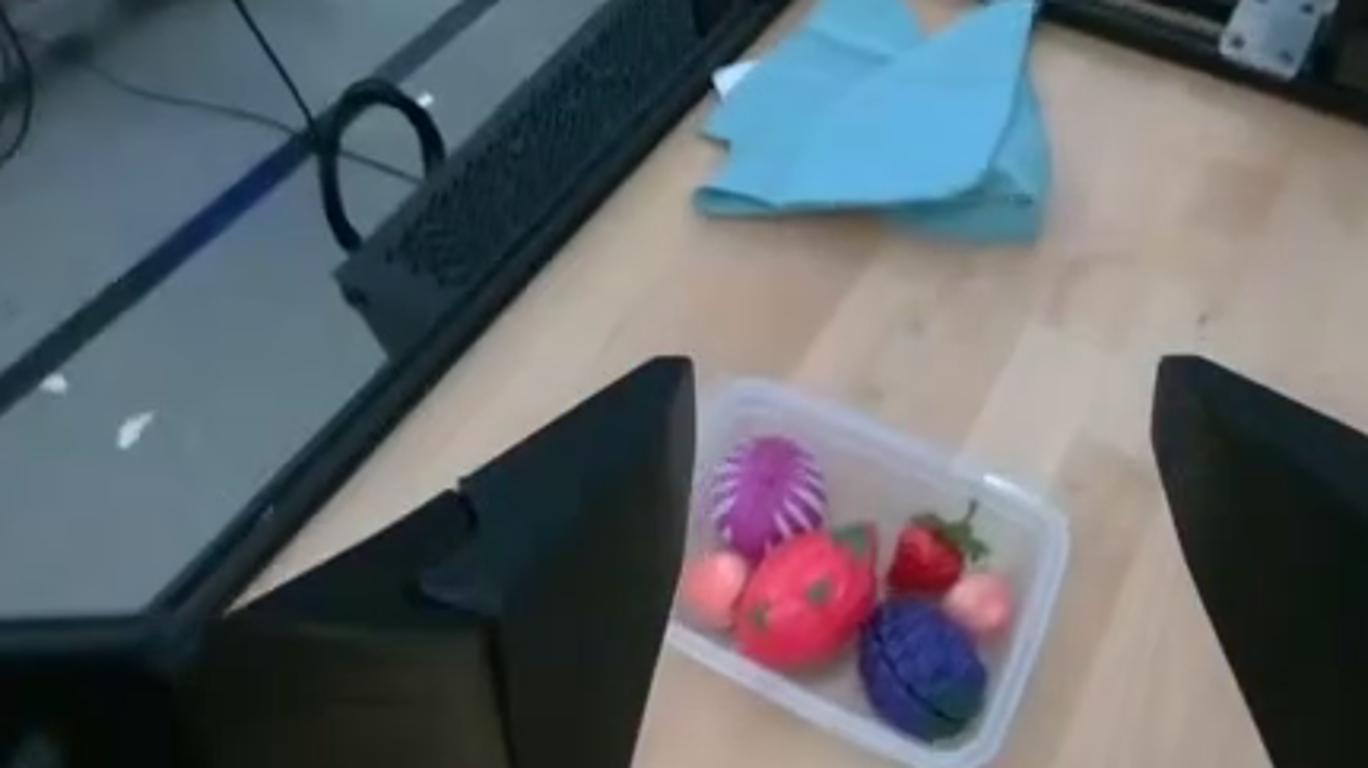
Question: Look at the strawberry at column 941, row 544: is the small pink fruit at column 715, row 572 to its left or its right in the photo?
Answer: Left

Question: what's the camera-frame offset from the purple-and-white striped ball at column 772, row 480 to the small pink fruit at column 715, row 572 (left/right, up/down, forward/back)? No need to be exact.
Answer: Left: 0.02m / down: 0.04m / back: 0.01m

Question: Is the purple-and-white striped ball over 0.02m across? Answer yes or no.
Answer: Yes

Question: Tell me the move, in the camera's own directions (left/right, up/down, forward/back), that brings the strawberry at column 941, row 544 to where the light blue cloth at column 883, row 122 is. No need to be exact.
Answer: Left: 0.02m / up: 0.20m / forward: 0.18m

